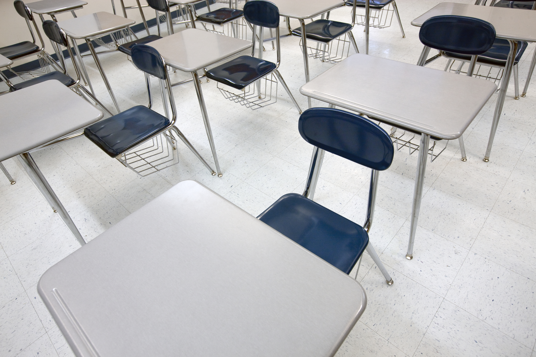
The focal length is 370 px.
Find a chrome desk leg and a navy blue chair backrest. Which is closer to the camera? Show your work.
Chrome desk leg: pixel (417, 190), depth ≈ 151.6 cm
Navy blue chair backrest: pixel (347, 136), depth ≈ 128.3 cm
Compare the depths: 128.3 < 151.6
Answer: navy blue chair backrest
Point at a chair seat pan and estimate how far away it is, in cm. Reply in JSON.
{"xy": [317, 229], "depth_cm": 134.6}
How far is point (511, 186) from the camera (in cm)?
198.9
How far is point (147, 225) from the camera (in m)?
1.07
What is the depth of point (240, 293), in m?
0.92
